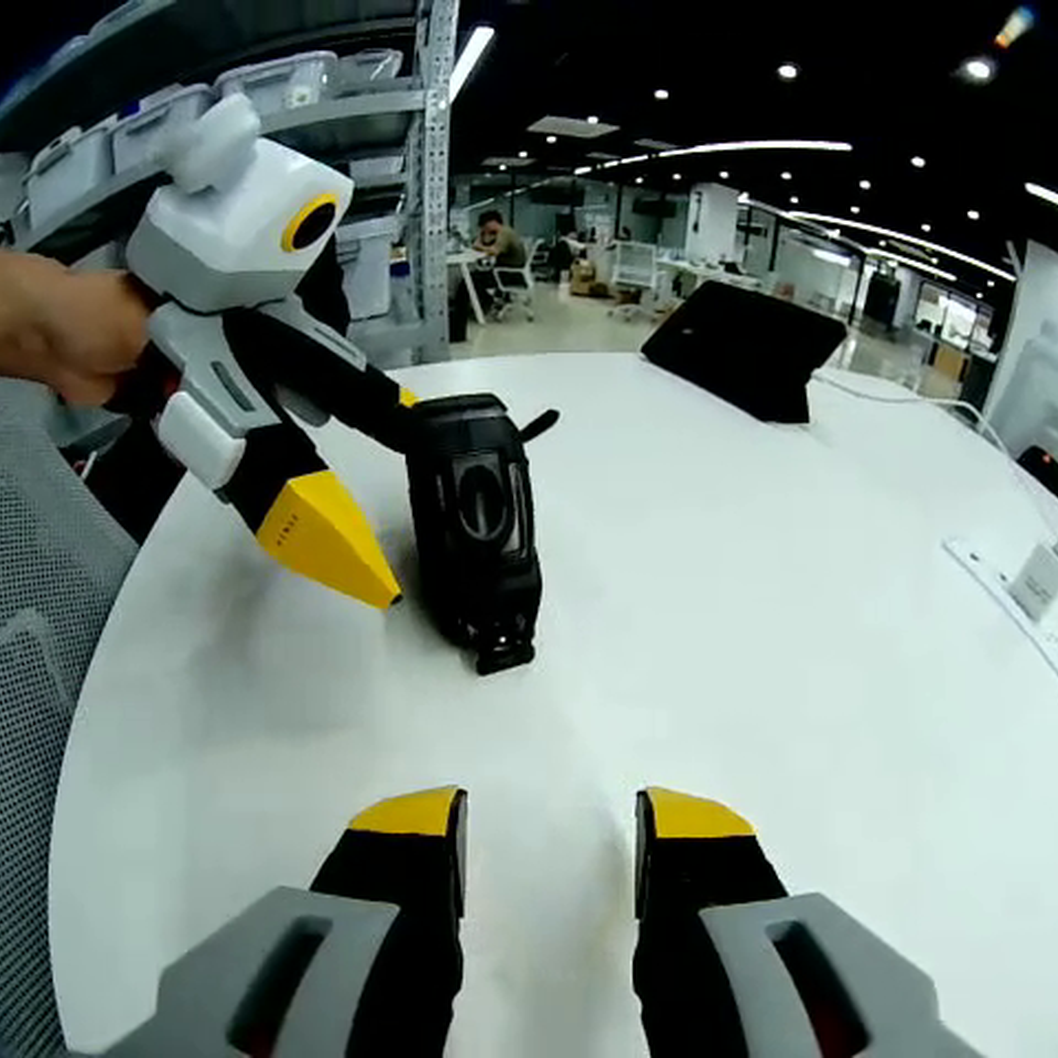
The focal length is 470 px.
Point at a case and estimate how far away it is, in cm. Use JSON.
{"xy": [477, 519], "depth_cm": 16.2}
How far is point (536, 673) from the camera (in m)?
0.18
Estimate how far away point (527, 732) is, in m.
0.16
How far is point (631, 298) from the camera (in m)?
4.56
